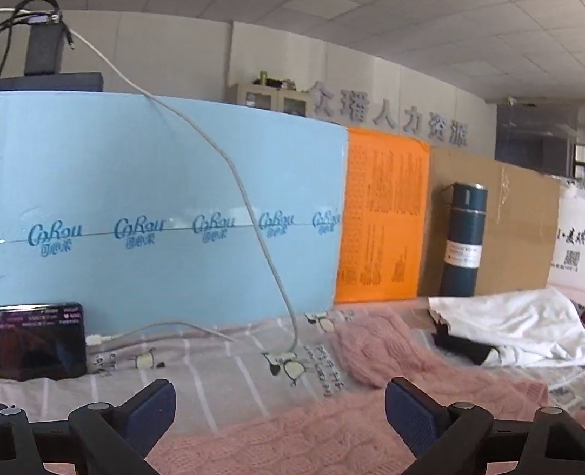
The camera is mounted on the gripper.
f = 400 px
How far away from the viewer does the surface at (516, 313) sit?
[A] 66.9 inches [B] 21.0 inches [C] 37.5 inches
[B]
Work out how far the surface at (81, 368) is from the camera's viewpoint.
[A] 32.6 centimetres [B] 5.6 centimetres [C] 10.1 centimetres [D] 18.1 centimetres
[A]
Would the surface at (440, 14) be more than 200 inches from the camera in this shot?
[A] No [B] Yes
[A]
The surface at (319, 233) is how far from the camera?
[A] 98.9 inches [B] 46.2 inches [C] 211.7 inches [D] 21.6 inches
[D]
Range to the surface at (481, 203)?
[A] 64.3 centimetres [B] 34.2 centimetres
[A]
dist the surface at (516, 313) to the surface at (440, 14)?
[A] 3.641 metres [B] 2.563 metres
[A]
